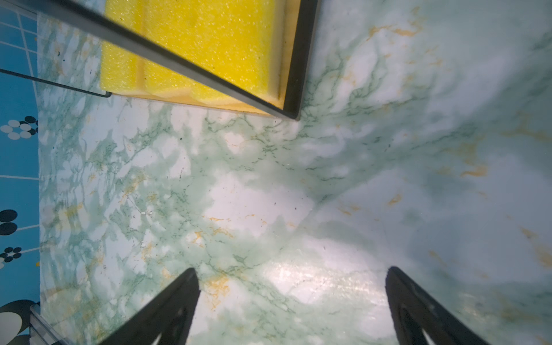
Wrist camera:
For the jaws to reach the yellow sponge at [121, 76], they need to travel 172 millimeters to the left, 78 millimeters up and 155 millimeters forward.
Relative to the jaws, the side-to-side position of the black frame bar at [62, 12] is 47 millimeters to the left.
The TCP, moving up or down in the tool frame to center on the black frame bar at [62, 12], needs to go 96 millimeters up.
